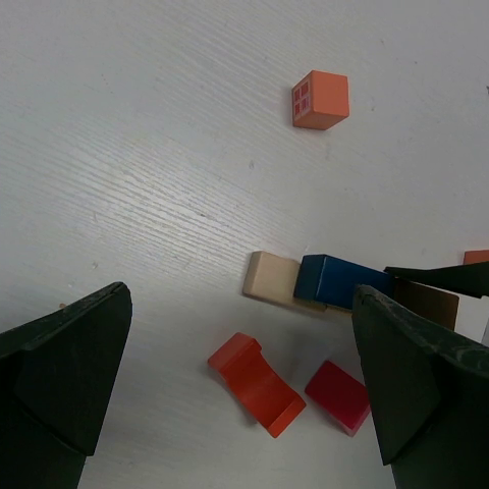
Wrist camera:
Q1. After a 8.7 centimetres push forward along its pointing axis, is the end effector still shy of the red-orange block at [319, 99]? (Y/N)
A1. Y

Q2. In 3D, how far are the fingertips from the red block at [333, 389]?
A2. Estimated at 17.2 centimetres.

Q3. In gripper-forward terms, how far away is the blue block at [328, 279] from the tips?
A3. The blue block at [328, 279]: 6.3 centimetres.

Q4. Determine whether the red-orange block at [319, 99] is positioned to the right of the gripper in the frame. (Y/N)
A4. Y

Q5. Robot, how far forward along the approach axis is the pale tan block at [272, 274] from your fingertips?
A5. 7.6 centimetres or so.

